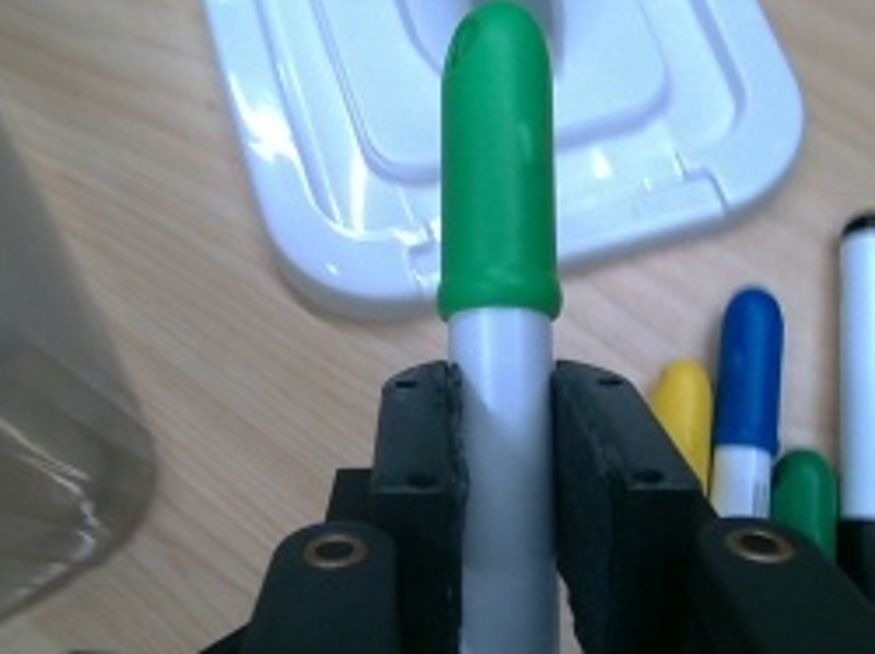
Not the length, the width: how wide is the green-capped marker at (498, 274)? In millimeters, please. 16 millimeters
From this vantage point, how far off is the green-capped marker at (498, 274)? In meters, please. 0.103 meters
